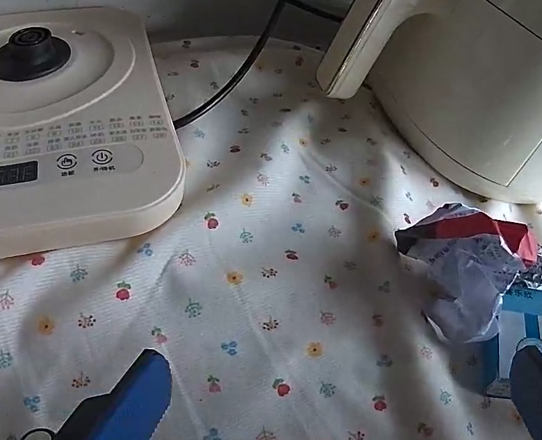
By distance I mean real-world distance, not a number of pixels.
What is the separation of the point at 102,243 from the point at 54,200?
0.029 metres

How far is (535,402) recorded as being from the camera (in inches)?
3.24

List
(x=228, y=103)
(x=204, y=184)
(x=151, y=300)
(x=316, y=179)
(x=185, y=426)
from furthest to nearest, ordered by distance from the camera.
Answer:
(x=228, y=103) → (x=316, y=179) → (x=204, y=184) → (x=151, y=300) → (x=185, y=426)

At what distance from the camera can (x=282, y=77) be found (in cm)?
32.2

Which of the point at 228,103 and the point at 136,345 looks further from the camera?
the point at 228,103

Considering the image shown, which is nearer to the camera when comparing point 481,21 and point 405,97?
point 481,21

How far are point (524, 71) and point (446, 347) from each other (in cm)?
17.6

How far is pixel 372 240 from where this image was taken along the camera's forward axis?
0.234m

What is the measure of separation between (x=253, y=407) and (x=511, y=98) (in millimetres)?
235

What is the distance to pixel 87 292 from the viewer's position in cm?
16.7

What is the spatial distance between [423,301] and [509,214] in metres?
0.144

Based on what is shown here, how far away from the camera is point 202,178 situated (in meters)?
0.231

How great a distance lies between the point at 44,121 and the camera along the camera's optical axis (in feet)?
0.655

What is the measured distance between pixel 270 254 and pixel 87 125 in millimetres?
117

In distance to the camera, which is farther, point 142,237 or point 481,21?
point 481,21

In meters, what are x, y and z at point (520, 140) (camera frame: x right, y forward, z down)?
(0.166, 0.249, -0.056)

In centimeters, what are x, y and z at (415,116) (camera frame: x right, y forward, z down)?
(10.4, 29.4, -7.7)

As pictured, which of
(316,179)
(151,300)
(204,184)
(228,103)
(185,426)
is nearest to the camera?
(185,426)

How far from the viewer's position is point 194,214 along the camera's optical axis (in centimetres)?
20.6

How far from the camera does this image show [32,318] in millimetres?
154

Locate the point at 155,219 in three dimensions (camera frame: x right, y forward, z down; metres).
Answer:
(-0.053, 0.189, 0.000)

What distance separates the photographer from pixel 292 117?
0.289m

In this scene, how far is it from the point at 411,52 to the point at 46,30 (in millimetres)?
257
